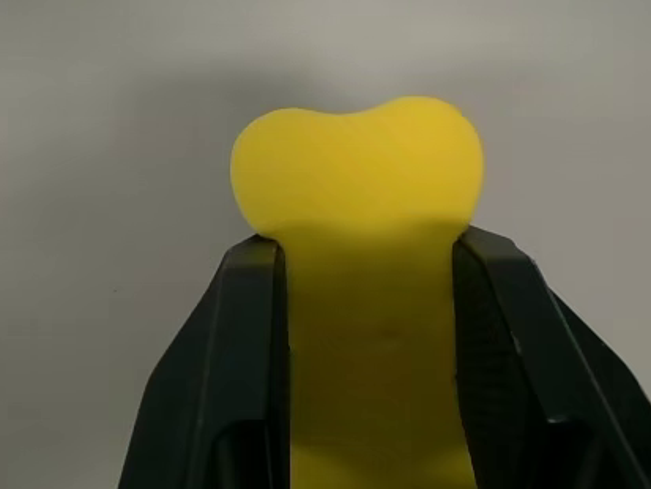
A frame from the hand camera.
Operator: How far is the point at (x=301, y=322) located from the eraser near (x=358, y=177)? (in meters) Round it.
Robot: I'd say 0.02 m.
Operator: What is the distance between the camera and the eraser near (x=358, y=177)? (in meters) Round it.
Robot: Estimated at 0.09 m.
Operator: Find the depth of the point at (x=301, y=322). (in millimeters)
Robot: 89 mm or so.
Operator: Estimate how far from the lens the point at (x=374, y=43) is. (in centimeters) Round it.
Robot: The camera is 15 cm from the point at (x=374, y=43).
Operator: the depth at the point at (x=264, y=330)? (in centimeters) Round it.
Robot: Estimated at 7 cm.
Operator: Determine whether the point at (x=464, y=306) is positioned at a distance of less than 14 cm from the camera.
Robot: yes
